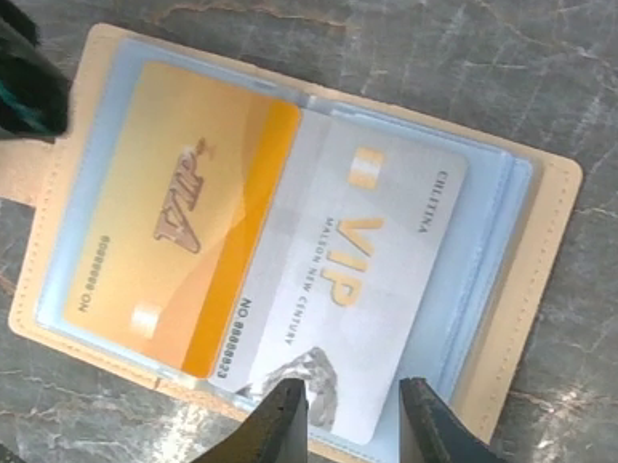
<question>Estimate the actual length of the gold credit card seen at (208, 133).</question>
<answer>3.4 in.</answer>
